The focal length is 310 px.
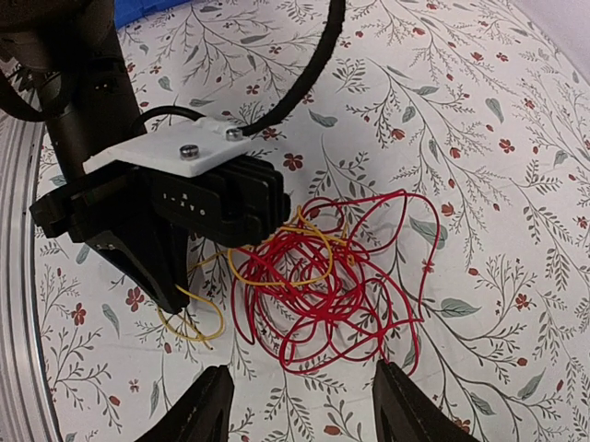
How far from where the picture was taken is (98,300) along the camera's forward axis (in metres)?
0.221

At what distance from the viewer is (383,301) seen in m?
0.208

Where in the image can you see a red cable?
(341, 276)

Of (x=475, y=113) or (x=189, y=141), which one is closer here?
(x=189, y=141)

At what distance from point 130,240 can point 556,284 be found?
12.14 inches

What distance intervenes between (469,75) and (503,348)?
26.6 centimetres

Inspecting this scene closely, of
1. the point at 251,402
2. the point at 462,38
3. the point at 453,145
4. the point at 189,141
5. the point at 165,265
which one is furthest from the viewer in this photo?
the point at 462,38

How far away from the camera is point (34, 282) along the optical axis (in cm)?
23.1

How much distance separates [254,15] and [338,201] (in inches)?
10.71

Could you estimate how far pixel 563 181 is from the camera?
22.7 cm

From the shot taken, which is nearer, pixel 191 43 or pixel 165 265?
pixel 165 265

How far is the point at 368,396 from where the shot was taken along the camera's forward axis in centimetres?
18.5

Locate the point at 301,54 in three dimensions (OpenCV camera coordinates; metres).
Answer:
(0.006, -0.171, 0.297)

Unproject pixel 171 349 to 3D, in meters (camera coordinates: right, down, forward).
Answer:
(-0.092, 0.096, 0.205)

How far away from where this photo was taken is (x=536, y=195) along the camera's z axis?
22.4 centimetres

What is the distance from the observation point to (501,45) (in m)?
0.294

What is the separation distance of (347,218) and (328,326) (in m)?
0.079

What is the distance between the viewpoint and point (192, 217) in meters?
0.107
